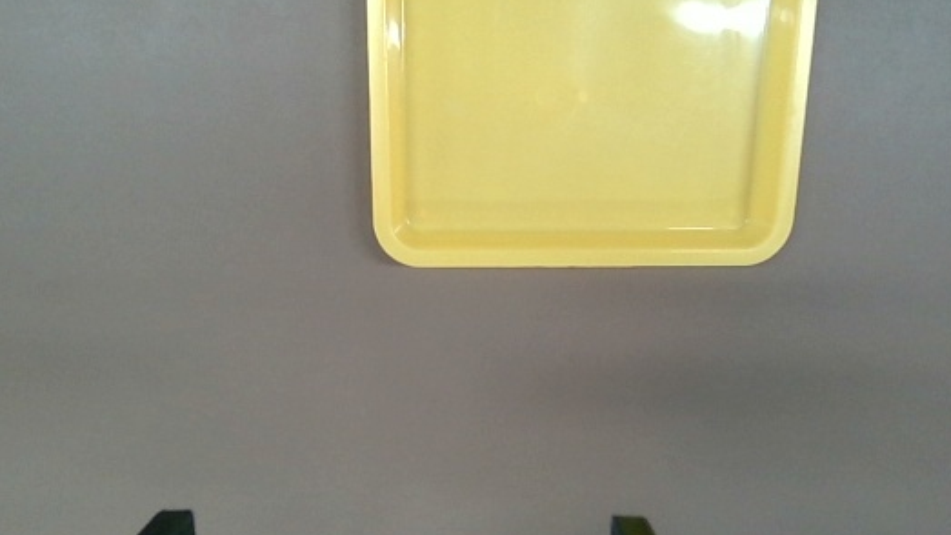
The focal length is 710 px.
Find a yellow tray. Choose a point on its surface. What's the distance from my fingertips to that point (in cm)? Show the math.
Where the fingertips would meet: pixel (409, 528), depth ≈ 16.4 cm
Yellow tray: pixel (590, 73), depth ≈ 55.6 cm
Forward = object depth - fingertip depth = 55.6 - 16.4 = 39.2 cm
Right of the fingertips ≈ 11.7 cm
Down from the fingertips ≈ -21.7 cm
Distance = sqrt(forward^2 + right^2 + down^2) = sqrt(39.2^2 + 11.7^2 + (-21.7)^2) = 46.3 cm
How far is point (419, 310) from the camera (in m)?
0.60
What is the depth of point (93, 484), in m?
0.64
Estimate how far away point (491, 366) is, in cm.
61.4
